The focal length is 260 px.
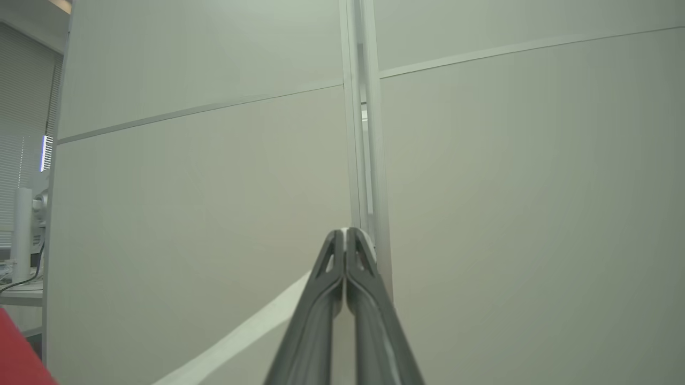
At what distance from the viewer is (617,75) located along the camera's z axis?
39.4cm

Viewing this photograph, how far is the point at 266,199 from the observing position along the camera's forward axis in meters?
0.516

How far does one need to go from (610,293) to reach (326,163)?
1.613 ft

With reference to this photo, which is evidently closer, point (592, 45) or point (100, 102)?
point (592, 45)

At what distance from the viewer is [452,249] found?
1.401 ft

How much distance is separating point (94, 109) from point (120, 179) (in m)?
0.202

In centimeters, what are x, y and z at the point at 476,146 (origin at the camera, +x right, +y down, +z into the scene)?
(21.9, -11.1, 42.9)

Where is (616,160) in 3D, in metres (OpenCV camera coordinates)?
(0.418, -0.084, 0.386)

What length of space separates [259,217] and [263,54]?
0.338 metres

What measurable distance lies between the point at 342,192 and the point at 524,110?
0.325m

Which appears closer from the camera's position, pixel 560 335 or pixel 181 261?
pixel 560 335

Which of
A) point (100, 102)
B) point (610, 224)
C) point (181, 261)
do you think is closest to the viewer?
point (610, 224)

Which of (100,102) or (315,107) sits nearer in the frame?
(315,107)

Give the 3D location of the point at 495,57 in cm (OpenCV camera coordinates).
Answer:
(26.0, -26.7, 44.0)

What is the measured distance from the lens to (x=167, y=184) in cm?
57.1

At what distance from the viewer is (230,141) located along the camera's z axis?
1.765ft

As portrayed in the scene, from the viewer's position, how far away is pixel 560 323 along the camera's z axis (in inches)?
15.26

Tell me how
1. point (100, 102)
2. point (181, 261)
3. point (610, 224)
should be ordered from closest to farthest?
1. point (610, 224)
2. point (181, 261)
3. point (100, 102)

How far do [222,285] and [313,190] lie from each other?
0.884 feet

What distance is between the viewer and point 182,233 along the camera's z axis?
1.827 ft

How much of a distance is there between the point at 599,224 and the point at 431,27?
43.1 centimetres

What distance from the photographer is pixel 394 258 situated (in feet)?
1.477

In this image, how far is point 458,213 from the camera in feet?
1.404
